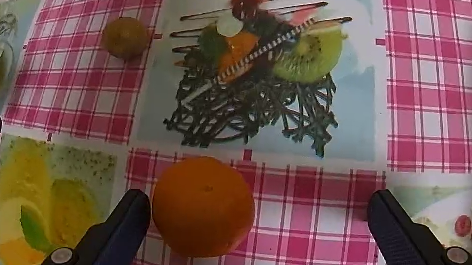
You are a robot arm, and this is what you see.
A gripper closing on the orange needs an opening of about 3.8 cm.
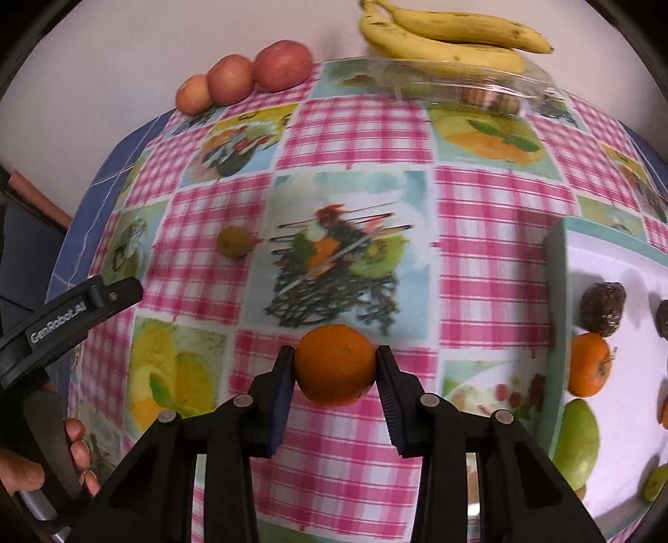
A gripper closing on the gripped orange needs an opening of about 3.4 cm.
